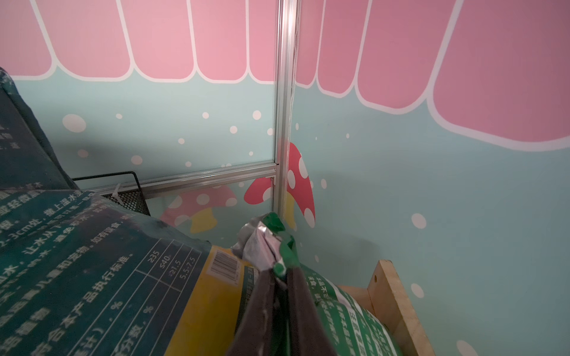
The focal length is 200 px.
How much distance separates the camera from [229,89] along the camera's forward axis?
44.5cm

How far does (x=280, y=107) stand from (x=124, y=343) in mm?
445

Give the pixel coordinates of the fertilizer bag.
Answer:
(346,315)

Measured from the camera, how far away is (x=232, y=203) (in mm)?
561

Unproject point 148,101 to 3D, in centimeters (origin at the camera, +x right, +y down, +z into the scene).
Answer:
(-26.2, -13.0, 39.5)

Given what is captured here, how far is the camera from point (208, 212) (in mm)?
546

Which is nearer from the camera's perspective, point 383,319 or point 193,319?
point 193,319

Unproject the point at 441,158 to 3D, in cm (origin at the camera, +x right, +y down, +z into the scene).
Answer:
(15.6, -1.2, 19.3)

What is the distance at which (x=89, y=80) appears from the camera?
34.8 centimetres

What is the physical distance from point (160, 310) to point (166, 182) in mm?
383

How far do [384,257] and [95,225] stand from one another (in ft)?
1.026

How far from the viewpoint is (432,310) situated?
0.224 metres

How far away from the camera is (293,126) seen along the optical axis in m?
0.475

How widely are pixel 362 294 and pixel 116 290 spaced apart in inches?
9.93

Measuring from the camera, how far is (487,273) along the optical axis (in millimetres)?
173

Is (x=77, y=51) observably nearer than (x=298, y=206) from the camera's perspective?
Yes

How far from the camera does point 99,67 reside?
1.128ft

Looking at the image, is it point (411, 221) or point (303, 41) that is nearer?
point (411, 221)
